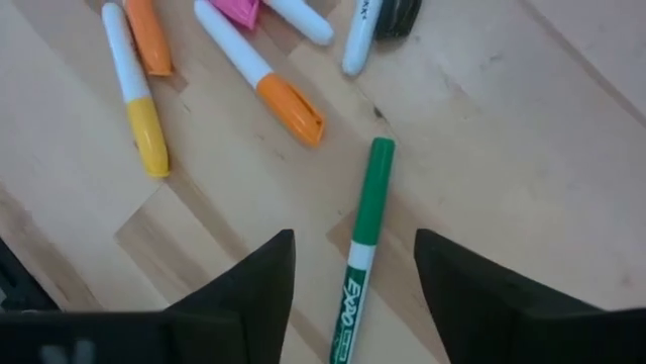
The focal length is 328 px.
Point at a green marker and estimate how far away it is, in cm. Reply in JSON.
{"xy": [364, 238], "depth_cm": 14.4}
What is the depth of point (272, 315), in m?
0.076
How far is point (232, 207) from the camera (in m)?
0.161
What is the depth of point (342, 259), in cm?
15.4
